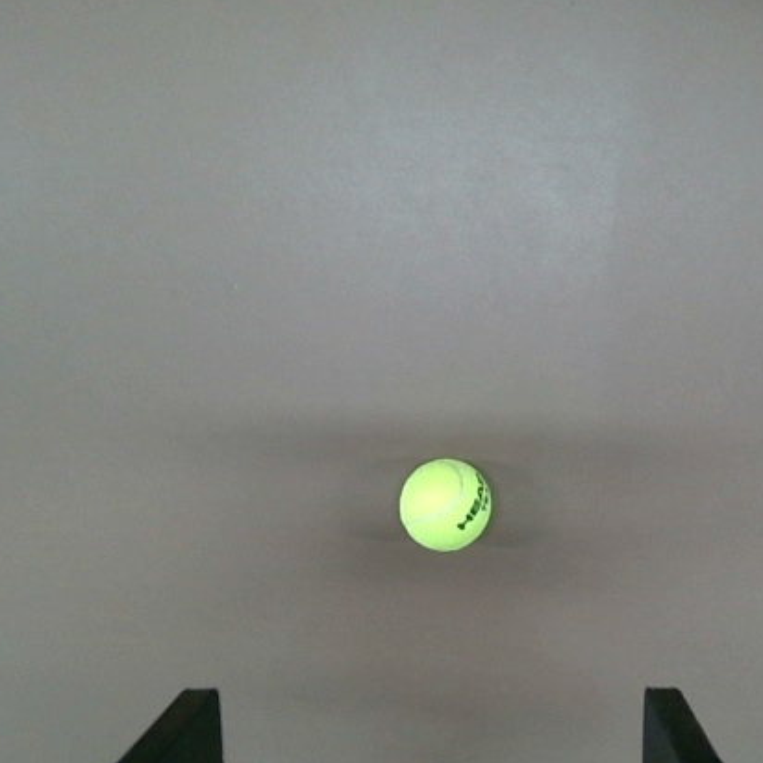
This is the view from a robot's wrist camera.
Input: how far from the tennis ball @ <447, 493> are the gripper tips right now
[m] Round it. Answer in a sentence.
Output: Right now, the tennis ball @ <447, 493> is 0.32 meters from the gripper tips.
